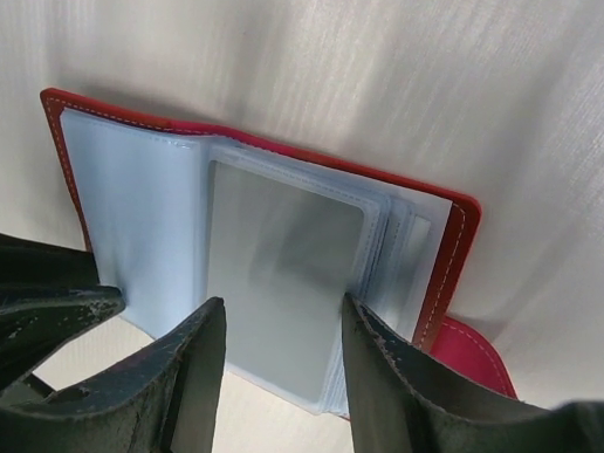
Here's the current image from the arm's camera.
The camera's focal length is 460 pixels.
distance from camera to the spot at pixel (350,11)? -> 122 mm from the camera.
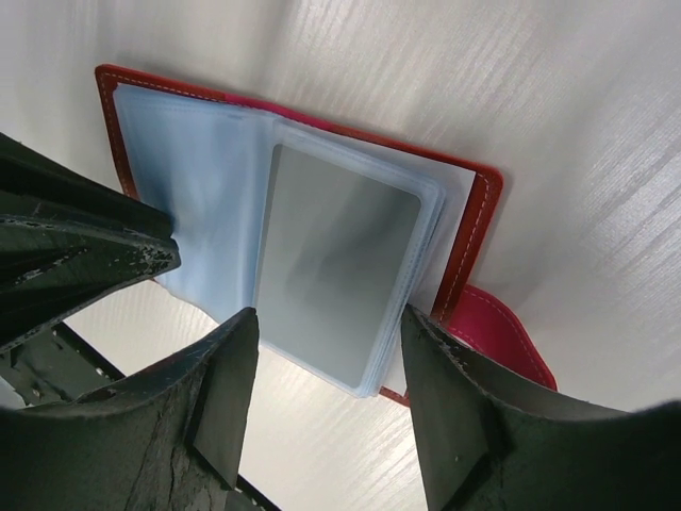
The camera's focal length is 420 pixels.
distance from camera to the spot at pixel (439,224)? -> 132 mm from the camera.
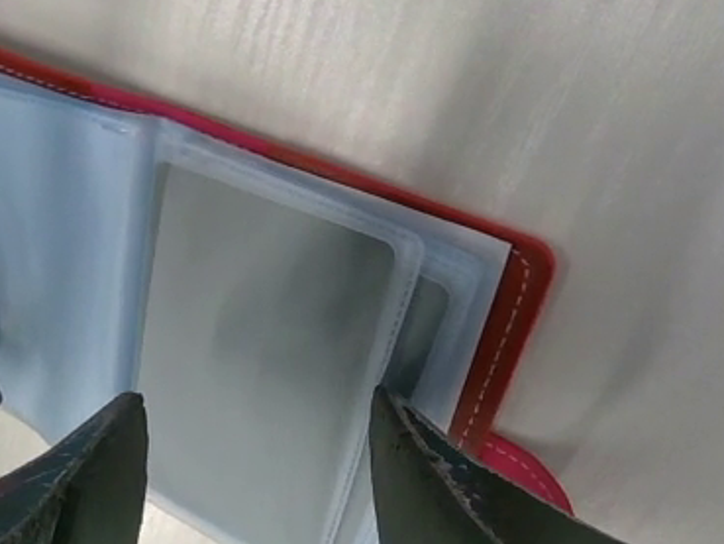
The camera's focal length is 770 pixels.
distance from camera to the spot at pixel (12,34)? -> 171 mm from the camera.
